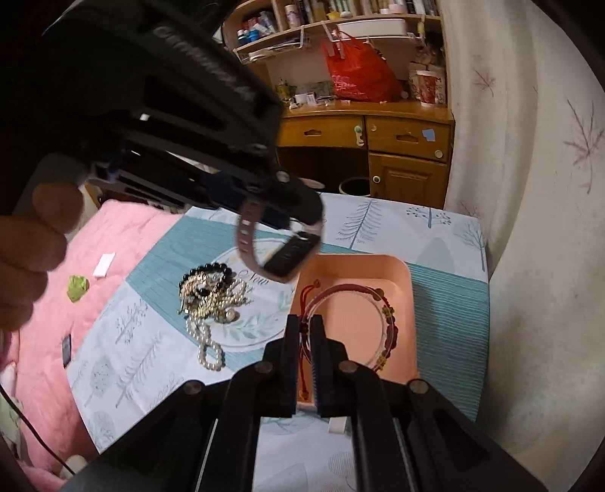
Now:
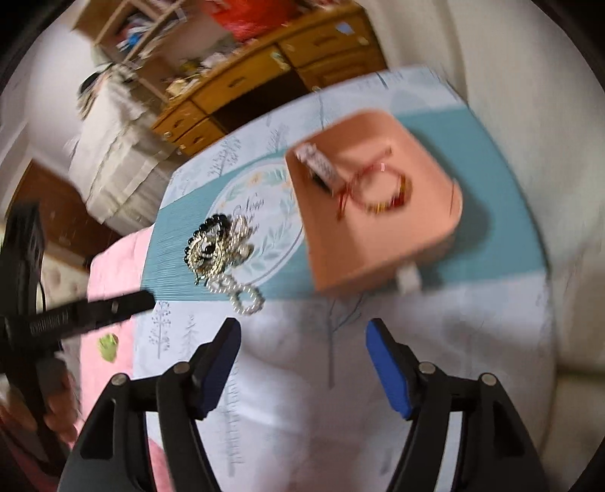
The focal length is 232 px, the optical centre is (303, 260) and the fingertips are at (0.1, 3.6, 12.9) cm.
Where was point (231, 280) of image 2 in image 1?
[207, 332]
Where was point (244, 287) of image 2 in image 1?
[214, 345]
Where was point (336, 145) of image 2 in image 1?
[354, 270]
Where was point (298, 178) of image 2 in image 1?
[304, 283]
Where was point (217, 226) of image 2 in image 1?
[221, 276]
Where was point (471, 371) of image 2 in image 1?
out of view
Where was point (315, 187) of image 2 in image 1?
[313, 300]
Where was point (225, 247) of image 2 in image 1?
[216, 300]
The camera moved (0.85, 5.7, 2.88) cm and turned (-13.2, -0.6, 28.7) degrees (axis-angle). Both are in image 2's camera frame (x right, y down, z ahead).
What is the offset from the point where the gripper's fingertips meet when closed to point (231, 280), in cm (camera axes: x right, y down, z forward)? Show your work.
Match in image 1: (207, 332)
Lens distortion: too large to triangulate
Depth by eye ≈ 28.6 cm
Right of the camera ≈ -9.2 cm
Down from the camera ≈ 2.6 cm
From the fingertips = (right, down, depth) - fingertips = (-9.2, 2.6, 28.6) - (0.1, 3.6, 12.9) = (-9.3, -1.0, 15.7) cm
Between the fingers? no
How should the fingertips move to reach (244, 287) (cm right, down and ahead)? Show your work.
Match in image 1: (214, 345)
Lens distortion: too large to triangulate
Depth by eye ≈ 27.1 cm
Right of the camera ≈ -7.1 cm
Down from the camera ≈ 3.3 cm
From the fingertips = (right, down, depth) - fingertips = (-7.1, 3.3, 27.1) - (0.1, 3.6, 12.9) = (-7.2, -0.3, 14.2) cm
Between the fingers? no
